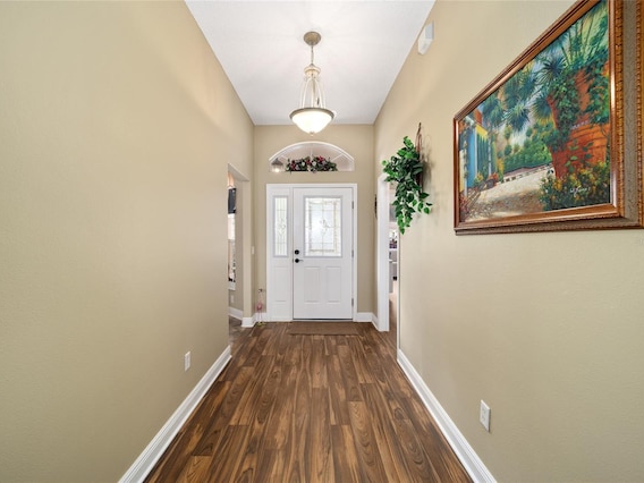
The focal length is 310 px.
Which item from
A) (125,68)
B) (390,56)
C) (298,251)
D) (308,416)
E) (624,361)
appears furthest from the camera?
(298,251)

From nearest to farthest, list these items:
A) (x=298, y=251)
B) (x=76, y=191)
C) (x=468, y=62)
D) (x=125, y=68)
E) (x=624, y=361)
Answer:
(x=624, y=361)
(x=76, y=191)
(x=125, y=68)
(x=468, y=62)
(x=298, y=251)

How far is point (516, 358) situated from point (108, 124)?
78.0 inches

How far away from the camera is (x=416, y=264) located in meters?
2.61

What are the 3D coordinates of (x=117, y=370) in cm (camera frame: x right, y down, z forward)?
(-92, 58, 138)

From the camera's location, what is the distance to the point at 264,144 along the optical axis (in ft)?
14.5

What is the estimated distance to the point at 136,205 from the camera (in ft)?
5.01

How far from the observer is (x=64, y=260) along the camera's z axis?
1.08 metres

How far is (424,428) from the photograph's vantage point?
2.01m

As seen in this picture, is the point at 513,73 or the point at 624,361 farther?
the point at 513,73

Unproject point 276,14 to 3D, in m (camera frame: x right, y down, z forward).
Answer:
(-0.33, -1.63, 2.23)

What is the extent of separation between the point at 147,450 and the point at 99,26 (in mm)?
1997

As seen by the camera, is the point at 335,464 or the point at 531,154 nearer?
the point at 531,154

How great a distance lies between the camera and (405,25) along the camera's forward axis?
2403 millimetres

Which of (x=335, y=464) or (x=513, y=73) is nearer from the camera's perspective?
(x=513, y=73)

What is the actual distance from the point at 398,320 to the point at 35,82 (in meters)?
3.03

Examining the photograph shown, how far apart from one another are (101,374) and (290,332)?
2.82 meters

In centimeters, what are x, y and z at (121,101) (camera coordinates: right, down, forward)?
(-92, -64, 141)

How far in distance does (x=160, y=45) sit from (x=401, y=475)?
2.68m

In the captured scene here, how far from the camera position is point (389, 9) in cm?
222

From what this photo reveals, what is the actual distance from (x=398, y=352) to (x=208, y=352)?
1.77 m

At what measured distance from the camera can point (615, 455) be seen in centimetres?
89

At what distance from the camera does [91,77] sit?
121 centimetres
